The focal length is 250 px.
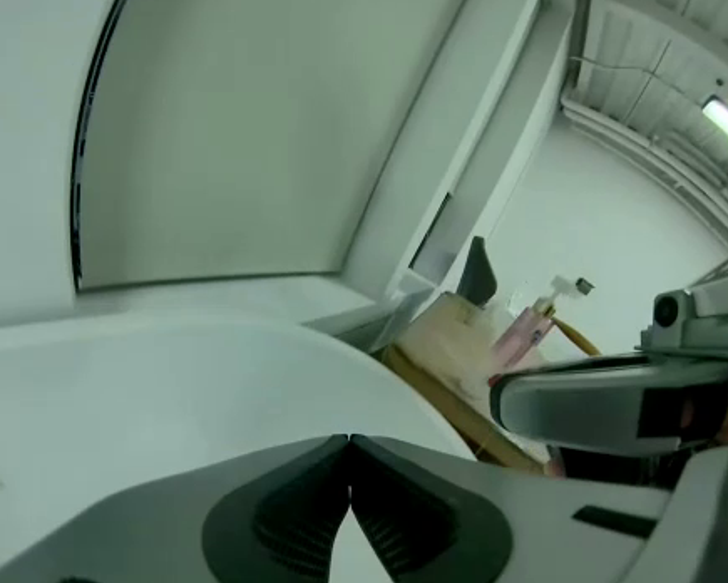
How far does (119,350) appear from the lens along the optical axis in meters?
0.229

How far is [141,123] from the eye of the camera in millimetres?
278

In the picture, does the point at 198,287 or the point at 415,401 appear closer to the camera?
the point at 415,401

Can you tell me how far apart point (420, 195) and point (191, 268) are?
2.307ft

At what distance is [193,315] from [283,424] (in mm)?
214

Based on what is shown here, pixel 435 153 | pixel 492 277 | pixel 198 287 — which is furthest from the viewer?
pixel 492 277

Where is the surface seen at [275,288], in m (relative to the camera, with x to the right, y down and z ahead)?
(-0.245, -0.009, 0.674)

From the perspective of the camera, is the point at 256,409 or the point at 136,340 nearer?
the point at 136,340

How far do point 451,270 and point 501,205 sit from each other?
0.790 m

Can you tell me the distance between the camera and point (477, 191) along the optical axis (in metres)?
1.487

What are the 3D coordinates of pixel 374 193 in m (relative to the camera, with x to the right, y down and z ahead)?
(0.038, -0.350, 0.878)

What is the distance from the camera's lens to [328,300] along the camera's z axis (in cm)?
76.6

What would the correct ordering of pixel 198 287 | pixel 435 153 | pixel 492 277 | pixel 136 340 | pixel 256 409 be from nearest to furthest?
pixel 136 340, pixel 256 409, pixel 198 287, pixel 435 153, pixel 492 277

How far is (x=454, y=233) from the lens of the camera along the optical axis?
1596 millimetres

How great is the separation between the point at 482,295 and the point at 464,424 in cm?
82.8

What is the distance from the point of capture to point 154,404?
0.262 m

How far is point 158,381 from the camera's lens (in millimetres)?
268

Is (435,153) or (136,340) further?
(435,153)

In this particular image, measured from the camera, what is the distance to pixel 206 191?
1.440 ft

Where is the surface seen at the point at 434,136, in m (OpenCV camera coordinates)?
(0.232, -0.505, 0.753)

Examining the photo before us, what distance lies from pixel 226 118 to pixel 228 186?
0.138m

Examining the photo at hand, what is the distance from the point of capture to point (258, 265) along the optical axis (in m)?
0.654

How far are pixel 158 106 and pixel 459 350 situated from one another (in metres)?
0.765
